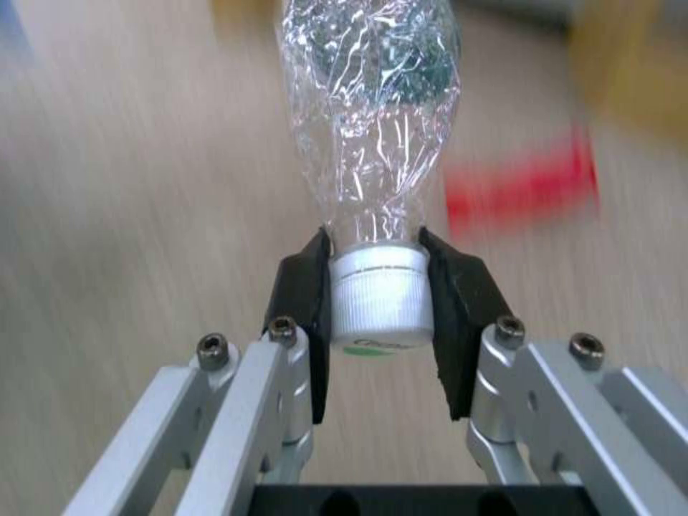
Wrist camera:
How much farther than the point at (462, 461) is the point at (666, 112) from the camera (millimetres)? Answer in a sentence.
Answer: The difference in camera distance, the point at (666, 112) minus the point at (462, 461), is 342 mm.
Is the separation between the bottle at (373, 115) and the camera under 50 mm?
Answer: no
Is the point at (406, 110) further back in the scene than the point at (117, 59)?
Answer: no
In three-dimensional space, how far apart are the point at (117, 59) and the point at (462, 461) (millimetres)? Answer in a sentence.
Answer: Going straight from the point at (117, 59) to the point at (462, 461) covers 583 mm.
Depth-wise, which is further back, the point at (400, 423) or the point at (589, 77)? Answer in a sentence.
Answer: Comparing the point at (400, 423) with the point at (589, 77), the object at greater depth is the point at (589, 77).
